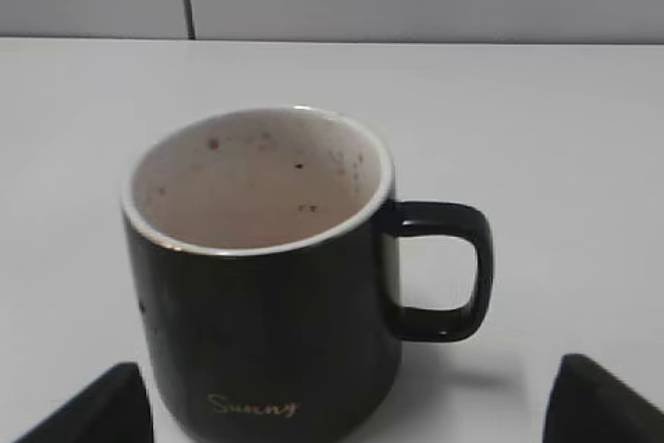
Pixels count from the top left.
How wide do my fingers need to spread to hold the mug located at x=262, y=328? Maybe 10 centimetres.
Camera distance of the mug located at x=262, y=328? Close to 19 centimetres.
